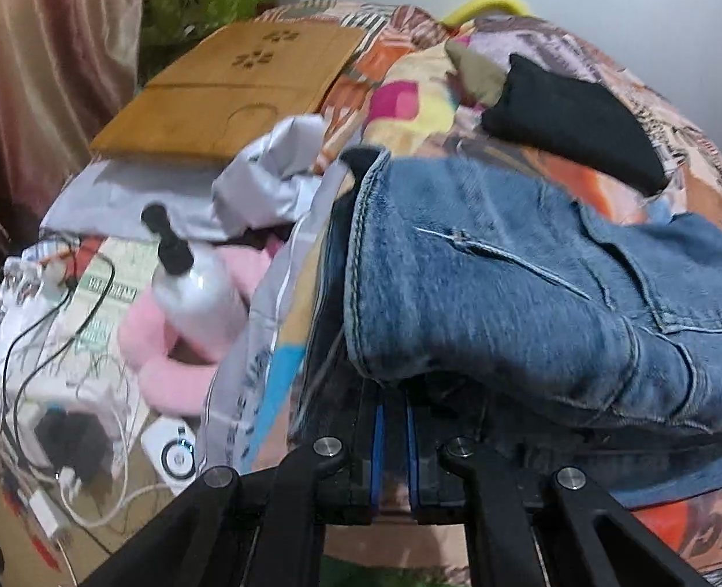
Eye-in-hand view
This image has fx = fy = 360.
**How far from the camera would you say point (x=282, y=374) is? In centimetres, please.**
15.6 cm

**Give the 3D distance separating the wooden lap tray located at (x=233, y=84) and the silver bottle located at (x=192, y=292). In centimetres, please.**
37.7 cm

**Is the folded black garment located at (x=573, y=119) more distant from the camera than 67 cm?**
no

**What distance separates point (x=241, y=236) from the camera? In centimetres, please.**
38.8 cm

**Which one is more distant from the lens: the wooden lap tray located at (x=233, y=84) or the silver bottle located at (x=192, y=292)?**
the wooden lap tray

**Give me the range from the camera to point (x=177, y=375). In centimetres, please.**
29.5 cm

